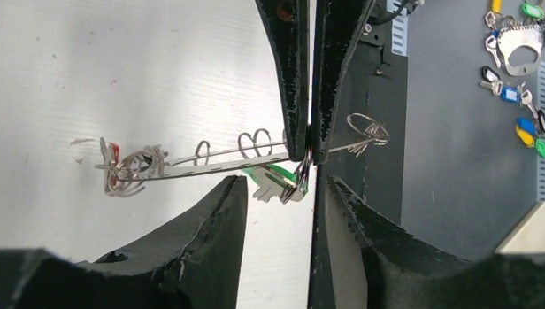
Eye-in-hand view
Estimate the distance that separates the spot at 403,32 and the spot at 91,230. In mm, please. 429 mm
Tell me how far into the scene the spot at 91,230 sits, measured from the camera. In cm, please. 32.0 cm
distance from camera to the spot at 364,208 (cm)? 10.7 cm
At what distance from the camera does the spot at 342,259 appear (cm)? 9.4 cm
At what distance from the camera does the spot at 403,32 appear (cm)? 49.6 cm
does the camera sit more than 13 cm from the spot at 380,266 no
